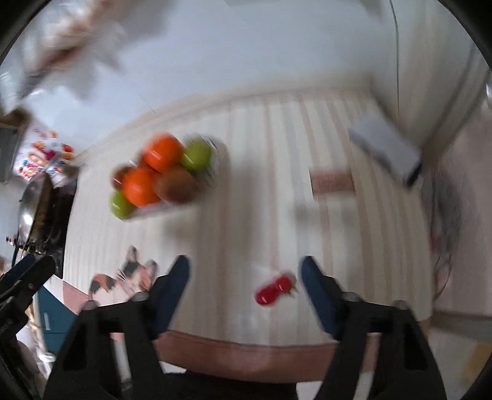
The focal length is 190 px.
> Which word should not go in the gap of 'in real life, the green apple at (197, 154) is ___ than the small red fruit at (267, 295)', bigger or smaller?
smaller
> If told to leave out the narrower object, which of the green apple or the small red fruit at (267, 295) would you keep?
the green apple
